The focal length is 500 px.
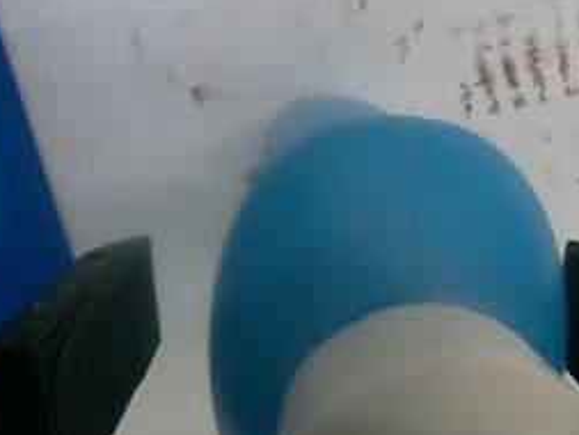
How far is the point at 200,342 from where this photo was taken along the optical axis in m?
0.243

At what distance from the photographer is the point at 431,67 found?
215 mm

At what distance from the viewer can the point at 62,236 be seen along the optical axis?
0.741 feet

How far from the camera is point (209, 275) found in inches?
9.27

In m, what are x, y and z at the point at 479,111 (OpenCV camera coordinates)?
(0.085, -0.047, 0.220)

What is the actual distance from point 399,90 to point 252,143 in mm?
68

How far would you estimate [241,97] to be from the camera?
21.8 centimetres

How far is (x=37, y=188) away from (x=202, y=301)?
87mm

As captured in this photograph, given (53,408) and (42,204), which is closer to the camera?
(53,408)

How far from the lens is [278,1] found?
20.9 cm

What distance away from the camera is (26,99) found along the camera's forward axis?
0.710 ft

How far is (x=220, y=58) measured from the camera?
0.214 m

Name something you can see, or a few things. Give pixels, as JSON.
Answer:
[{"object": "white cap", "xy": [442, 424]}]

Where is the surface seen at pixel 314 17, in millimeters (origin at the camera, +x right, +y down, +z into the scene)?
(11, -84, 211)

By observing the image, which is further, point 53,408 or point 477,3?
point 477,3

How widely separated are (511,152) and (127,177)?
17.4cm

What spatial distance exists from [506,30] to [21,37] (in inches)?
8.08
